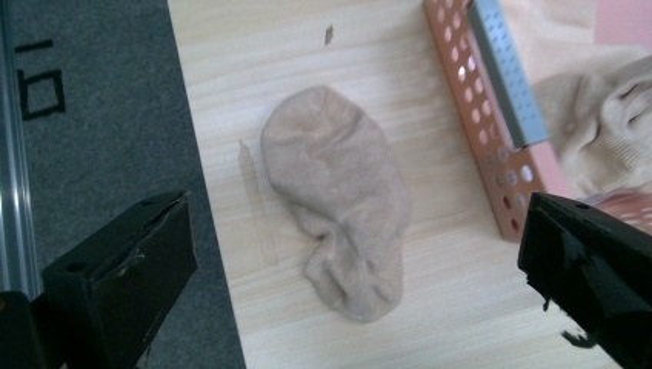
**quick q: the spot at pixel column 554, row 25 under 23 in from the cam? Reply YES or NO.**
YES

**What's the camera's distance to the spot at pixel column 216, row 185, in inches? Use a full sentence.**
The distance from the camera to the spot at pixel column 216, row 185 is 9.2 in.

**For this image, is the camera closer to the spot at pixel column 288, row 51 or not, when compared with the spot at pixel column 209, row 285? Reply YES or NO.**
YES

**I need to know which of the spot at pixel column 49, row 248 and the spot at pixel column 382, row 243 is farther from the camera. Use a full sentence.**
Between the spot at pixel column 382, row 243 and the spot at pixel column 49, row 248, the one that lies farther from the camera is the spot at pixel column 49, row 248.

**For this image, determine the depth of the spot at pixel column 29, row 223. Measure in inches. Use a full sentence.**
The spot at pixel column 29, row 223 is at a depth of 33.1 in.

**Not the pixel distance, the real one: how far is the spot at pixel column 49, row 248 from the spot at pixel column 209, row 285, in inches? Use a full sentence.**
The distance separating the spot at pixel column 49, row 248 and the spot at pixel column 209, row 285 is roughly 16.5 in.

